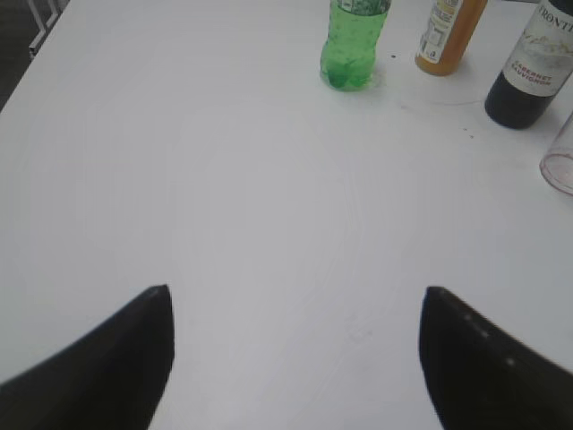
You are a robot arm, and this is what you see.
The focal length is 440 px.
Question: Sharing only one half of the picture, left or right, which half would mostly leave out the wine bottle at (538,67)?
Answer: Left.

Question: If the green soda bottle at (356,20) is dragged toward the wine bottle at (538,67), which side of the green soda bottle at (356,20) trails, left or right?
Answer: Left.

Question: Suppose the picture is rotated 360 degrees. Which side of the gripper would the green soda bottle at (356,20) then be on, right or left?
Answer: Right.

